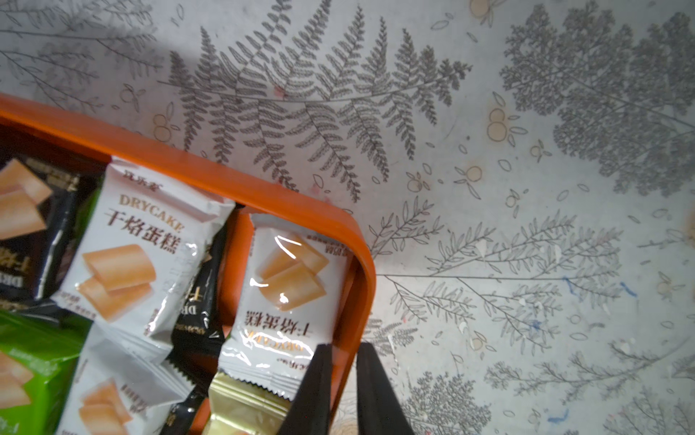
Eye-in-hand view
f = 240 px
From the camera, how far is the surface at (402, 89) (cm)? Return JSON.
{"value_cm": 12.9}
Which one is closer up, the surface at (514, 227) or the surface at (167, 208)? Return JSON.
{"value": "surface at (167, 208)"}
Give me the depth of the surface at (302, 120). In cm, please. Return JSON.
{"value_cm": 13.0}
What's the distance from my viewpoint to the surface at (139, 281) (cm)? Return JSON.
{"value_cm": 10.4}
